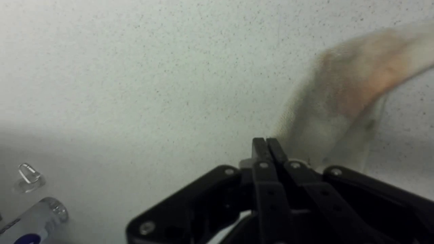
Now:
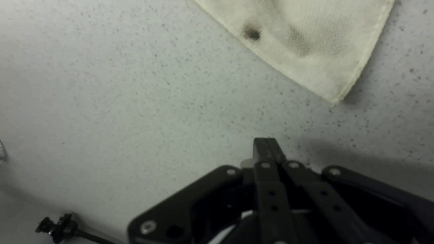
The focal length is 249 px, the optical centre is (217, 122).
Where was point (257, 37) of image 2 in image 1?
hidden
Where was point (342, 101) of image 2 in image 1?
hidden
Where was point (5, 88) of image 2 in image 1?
[84, 172]
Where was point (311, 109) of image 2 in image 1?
hidden
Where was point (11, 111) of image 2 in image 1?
[84, 187]
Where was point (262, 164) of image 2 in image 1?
on the gripper
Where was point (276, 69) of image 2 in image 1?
hidden
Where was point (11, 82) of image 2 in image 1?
[92, 169]
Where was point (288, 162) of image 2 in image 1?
on the gripper
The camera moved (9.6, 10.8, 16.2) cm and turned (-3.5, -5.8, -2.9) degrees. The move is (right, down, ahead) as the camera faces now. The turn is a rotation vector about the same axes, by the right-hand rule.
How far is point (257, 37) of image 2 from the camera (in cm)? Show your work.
Same point in image 1: hidden, so can't triangulate
Estimated depth ≈ 18.8 cm
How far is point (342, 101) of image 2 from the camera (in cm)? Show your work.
Same point in image 1: hidden, so can't triangulate
Estimated depth ≈ 18.4 cm
